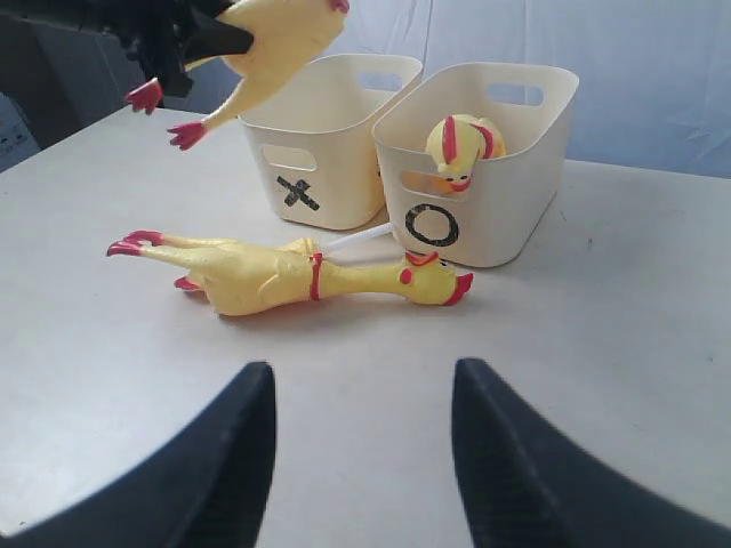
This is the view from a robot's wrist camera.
Query: How far does point (x=200, y=404) lie from the point of view of this shot?
a) 52.8 cm
b) 30.2 cm
Result: a) 52.8 cm
Query: Is point (x=677, y=241) more in the foreground than point (x=468, y=58)?
a) No
b) Yes
Result: b) Yes
Query: How far is point (x=195, y=454) away from point (x=677, y=241)?
a) 65.9 cm
b) 524.4 cm
c) 131.6 cm
d) 262.7 cm
Result: a) 65.9 cm
Query: Which object has the greater depth, point (x=352, y=42) or point (x=195, y=454)?
a) point (x=195, y=454)
b) point (x=352, y=42)
Result: b) point (x=352, y=42)
Query: Camera distance of point (x=620, y=148)?
a) 88.6 cm
b) 130.2 cm
Result: a) 88.6 cm
